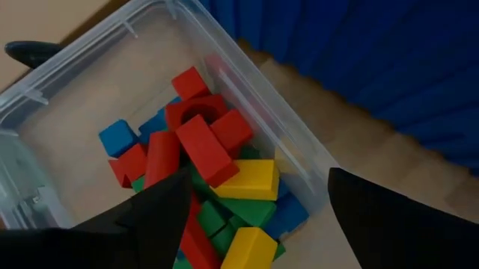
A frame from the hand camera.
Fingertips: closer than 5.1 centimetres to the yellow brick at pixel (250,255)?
No.

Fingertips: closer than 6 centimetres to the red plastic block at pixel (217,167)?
No.

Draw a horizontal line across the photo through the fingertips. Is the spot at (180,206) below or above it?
Below.

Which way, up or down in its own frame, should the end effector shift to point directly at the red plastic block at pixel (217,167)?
Down.

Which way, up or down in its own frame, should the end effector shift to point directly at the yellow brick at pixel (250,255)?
Down.

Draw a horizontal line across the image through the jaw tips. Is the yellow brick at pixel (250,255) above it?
No.

